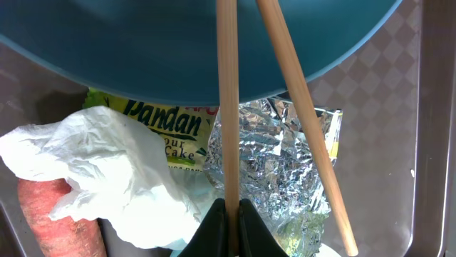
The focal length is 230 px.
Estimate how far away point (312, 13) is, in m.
0.117
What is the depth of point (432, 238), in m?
0.181
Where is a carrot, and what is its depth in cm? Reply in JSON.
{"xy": [67, 238], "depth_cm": 11.3}
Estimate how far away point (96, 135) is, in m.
0.102
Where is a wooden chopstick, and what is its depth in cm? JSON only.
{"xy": [292, 68], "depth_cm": 8.4}
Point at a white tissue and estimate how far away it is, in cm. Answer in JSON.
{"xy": [97, 149], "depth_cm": 10.1}
